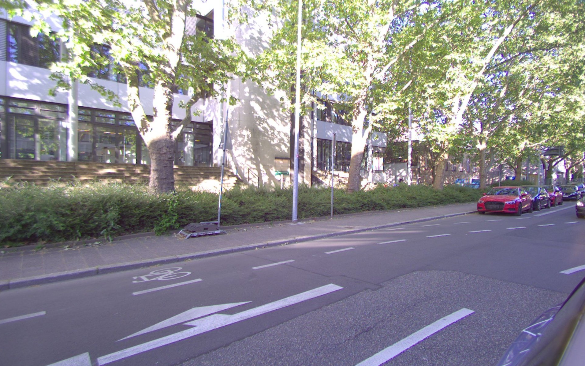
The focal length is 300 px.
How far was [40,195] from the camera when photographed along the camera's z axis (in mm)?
6835

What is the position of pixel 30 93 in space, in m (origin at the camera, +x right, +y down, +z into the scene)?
(-13.80, -4.51, 15.74)

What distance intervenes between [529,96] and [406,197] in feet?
69.6

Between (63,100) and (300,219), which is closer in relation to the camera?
(300,219)

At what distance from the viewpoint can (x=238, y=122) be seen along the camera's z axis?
1900 centimetres

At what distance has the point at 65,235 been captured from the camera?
6601mm

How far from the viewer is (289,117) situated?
21003 mm

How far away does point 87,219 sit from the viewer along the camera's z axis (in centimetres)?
691

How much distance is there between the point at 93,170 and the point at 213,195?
781 cm

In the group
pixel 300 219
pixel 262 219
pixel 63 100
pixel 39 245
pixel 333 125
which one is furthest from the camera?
pixel 333 125

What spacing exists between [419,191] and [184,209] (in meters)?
13.9

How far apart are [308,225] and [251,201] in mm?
2106

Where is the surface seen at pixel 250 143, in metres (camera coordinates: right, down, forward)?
(-2.68, -2.37, 19.08)

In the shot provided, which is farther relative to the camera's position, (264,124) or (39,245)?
(264,124)

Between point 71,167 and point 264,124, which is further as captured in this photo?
point 264,124

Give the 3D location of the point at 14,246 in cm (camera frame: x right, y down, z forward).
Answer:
(-552, 122, 598)

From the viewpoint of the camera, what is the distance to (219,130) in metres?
18.7

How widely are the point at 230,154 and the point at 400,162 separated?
110 ft

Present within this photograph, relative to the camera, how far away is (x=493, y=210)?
49.7 feet

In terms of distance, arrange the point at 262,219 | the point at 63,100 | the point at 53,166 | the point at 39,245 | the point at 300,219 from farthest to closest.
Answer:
1. the point at 63,100
2. the point at 53,166
3. the point at 300,219
4. the point at 262,219
5. the point at 39,245

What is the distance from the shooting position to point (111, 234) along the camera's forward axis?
7.08 meters

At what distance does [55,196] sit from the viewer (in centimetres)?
704

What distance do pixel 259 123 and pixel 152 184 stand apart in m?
11.7
